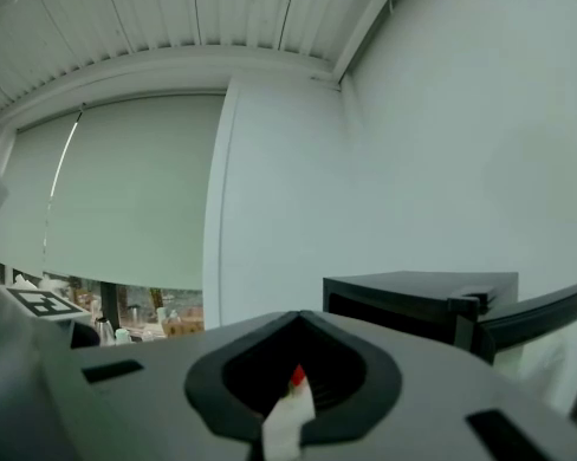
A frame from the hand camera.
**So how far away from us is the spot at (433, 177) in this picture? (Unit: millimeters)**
678 millimeters.

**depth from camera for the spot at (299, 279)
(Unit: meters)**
1.087 meters.

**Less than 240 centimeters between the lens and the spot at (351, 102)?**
Yes.

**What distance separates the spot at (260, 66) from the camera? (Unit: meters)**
1.250 meters.

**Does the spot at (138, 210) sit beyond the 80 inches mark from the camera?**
No.

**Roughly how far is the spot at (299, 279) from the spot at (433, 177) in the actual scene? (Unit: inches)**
36.4 inches.

